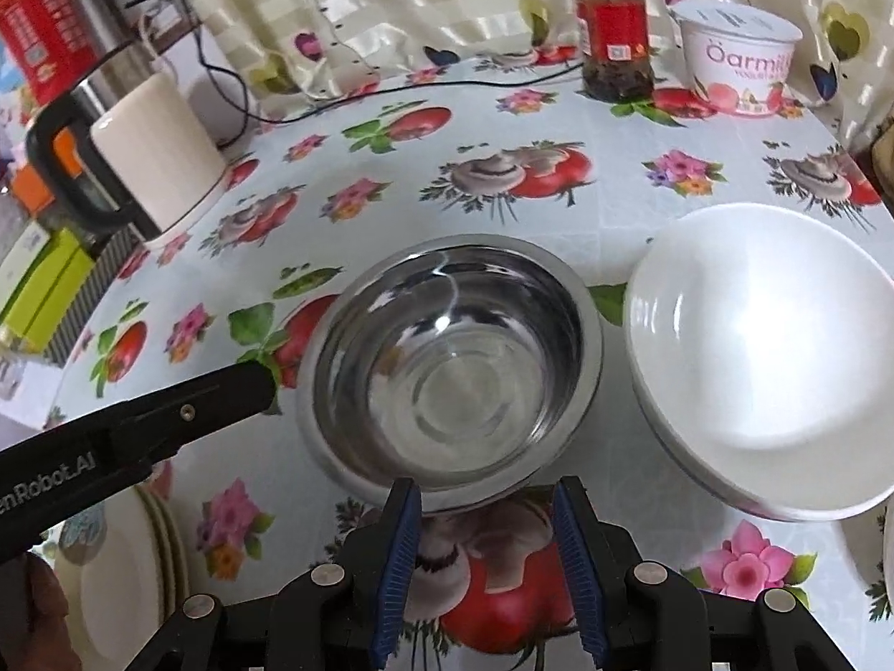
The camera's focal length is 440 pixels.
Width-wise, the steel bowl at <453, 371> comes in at 127 millimeters.
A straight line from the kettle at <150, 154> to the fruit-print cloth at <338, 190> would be 239 millimeters long.
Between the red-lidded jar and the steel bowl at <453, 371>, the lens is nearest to the steel bowl.
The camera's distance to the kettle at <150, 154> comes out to 321 millimeters.
